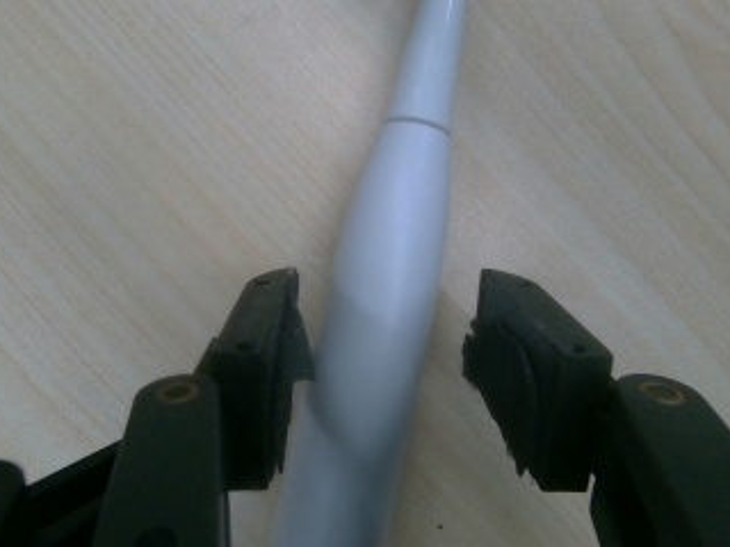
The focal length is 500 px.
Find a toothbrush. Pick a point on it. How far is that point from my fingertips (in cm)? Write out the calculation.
Where the fingertips would meet: at (380, 302), depth ~ 11.2 cm
Toothbrush: at (347, 450), depth ~ 11.0 cm
Ahead = object depth - fingertip depth = 11.0 - 11.2 = -0.2 cm
Right of the fingertips ~ -0.7 cm
Down from the fingertips ~ 3.3 cm
Straight-line distance = sqrt(ahead**2 + right**2 + down**2) = sqrt((-0.2)**2 + (-0.7)**2 + 3.3**2) = 3.4 cm
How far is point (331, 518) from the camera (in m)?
0.11
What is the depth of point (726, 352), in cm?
12.9
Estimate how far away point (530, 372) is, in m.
0.08
